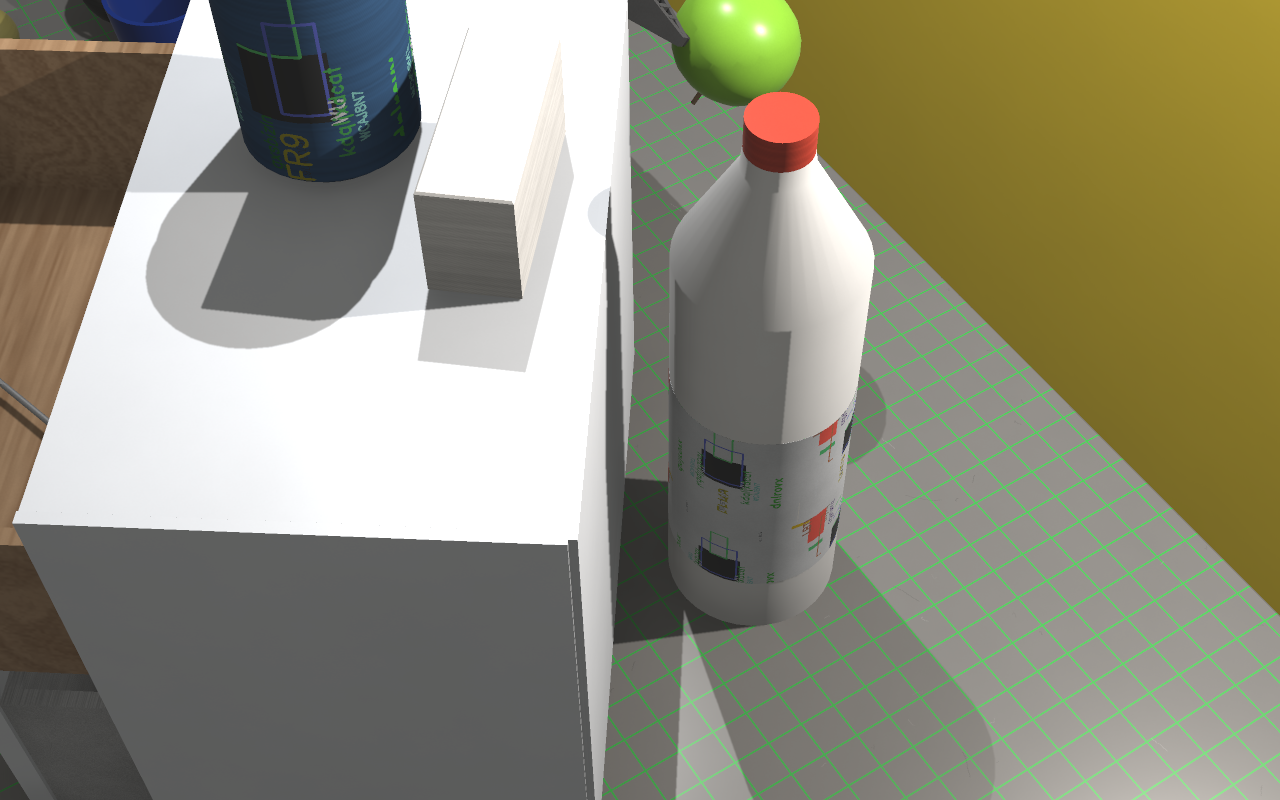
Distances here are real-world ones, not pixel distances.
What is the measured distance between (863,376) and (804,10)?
0.42m

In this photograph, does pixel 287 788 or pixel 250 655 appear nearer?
pixel 250 655

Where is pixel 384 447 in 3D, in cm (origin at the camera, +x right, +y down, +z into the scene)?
(-9.6, 1.8, 65.3)

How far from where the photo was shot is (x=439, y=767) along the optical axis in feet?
2.52

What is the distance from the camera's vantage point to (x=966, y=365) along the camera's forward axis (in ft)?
3.32

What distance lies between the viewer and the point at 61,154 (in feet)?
2.95

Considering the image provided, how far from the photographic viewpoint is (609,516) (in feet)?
2.70

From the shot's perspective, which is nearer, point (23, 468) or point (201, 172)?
point (201, 172)

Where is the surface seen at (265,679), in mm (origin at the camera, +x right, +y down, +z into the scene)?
(-153, 114, 713)

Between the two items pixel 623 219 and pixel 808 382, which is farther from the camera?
pixel 623 219

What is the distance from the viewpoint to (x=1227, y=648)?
893 millimetres

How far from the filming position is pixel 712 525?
0.84 metres

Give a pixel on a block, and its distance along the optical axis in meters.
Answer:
(492, 163), 0.670 meters

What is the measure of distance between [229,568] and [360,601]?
50mm

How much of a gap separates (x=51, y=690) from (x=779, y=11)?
457 mm

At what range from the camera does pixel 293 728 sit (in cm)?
74.6

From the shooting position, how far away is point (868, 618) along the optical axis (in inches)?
35.69

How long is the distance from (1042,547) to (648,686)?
227mm
